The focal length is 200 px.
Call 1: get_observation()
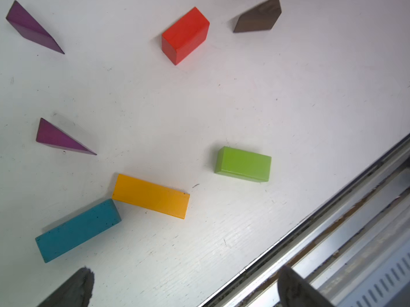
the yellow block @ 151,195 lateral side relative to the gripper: left
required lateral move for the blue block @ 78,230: left
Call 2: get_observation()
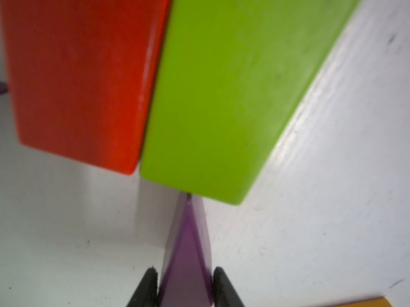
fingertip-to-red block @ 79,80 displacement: 0.02 meters left, 0.08 meters up and 0.02 meters back
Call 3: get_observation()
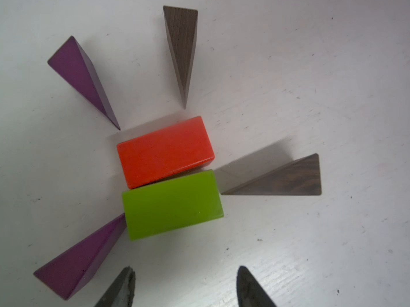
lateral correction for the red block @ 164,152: left
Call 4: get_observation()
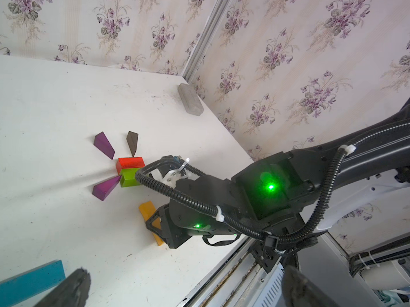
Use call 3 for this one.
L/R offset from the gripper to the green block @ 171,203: 0.01 meters left
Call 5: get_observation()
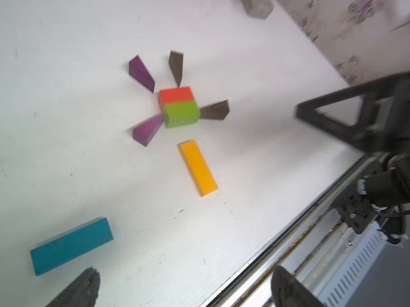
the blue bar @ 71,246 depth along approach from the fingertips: 0.11 meters
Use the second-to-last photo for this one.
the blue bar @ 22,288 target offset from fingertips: 0.22 meters left, 0.17 meters down and 0.11 meters forward
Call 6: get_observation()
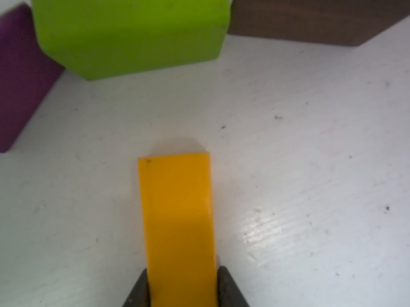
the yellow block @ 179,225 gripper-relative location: 0.00 meters left, 0.03 meters up and 0.00 meters back
